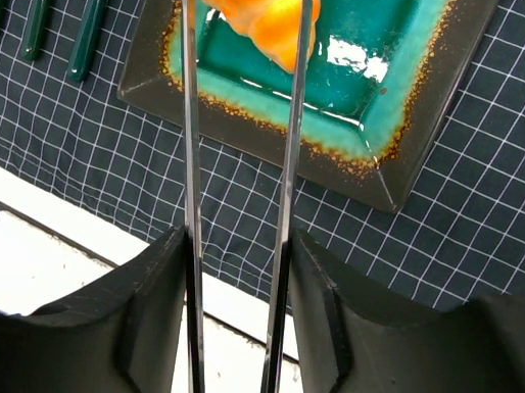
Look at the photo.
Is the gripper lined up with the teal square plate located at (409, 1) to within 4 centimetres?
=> no
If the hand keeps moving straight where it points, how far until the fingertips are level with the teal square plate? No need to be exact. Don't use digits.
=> sixteen centimetres
